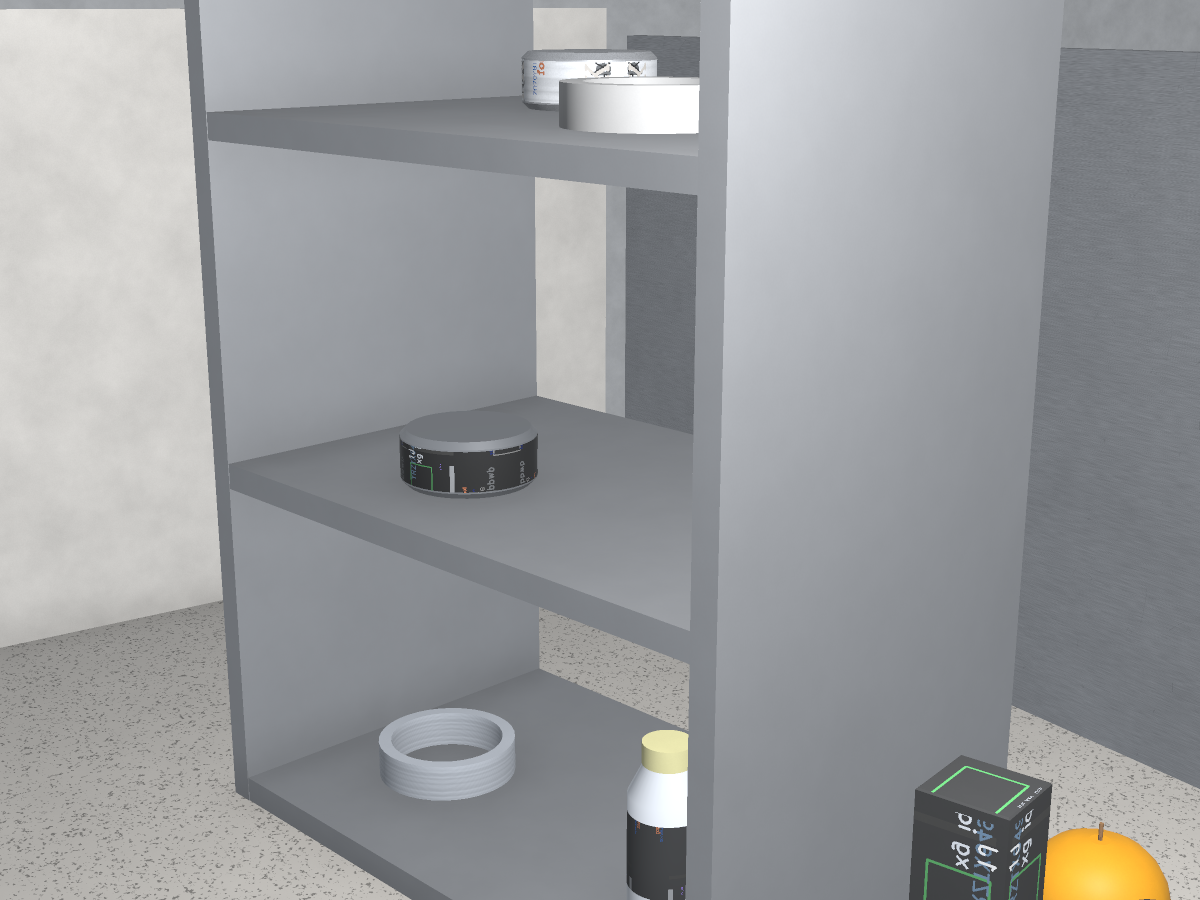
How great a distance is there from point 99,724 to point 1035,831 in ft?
2.56

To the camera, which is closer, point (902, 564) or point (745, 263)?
point (745, 263)

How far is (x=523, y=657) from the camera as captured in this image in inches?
49.90

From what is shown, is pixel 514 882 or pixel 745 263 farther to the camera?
pixel 514 882

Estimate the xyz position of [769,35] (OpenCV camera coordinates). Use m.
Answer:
(0.073, -0.179, 0.699)

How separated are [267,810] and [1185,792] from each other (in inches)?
24.74

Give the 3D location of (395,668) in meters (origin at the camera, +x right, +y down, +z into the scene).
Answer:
(-0.148, 0.159, 1.176)

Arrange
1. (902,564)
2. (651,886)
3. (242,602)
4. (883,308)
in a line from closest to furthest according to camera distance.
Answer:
1. (883,308)
2. (902,564)
3. (651,886)
4. (242,602)

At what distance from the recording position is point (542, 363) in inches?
63.75

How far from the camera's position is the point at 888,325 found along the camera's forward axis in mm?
803

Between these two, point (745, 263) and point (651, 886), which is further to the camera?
point (651, 886)

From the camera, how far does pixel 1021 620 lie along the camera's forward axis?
1.30 m

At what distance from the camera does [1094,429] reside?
1214mm

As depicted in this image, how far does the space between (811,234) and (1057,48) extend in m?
0.22

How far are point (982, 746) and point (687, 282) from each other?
0.74 metres

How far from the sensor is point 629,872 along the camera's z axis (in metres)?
0.93

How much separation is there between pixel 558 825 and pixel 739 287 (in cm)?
45.7

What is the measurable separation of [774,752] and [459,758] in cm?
38.0

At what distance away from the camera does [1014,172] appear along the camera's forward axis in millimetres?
857

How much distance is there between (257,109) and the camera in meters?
1.01

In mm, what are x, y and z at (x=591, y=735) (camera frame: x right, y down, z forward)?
(-6, 205, 1165)

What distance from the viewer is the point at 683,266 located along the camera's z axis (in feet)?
5.24

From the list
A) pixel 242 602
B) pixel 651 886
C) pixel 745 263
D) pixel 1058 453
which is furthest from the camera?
pixel 1058 453
